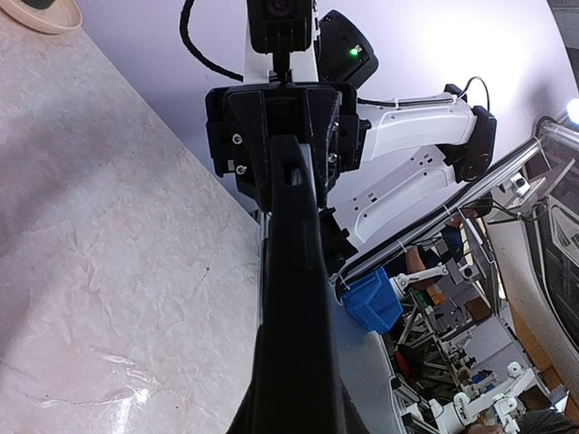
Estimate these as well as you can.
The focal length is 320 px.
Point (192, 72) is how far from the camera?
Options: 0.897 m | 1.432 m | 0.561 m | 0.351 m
0.561 m
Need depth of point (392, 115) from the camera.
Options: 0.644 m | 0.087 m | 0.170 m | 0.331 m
0.331 m
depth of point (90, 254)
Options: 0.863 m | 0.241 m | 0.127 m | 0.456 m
0.241 m
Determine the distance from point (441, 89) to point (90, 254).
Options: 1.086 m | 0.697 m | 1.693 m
0.697 m
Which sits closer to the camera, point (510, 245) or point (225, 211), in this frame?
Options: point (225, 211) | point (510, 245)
point (225, 211)
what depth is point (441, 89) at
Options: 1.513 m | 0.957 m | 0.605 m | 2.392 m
0.605 m
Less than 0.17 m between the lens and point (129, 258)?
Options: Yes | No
No
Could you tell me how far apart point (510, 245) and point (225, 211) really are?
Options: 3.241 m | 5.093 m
5.093 m
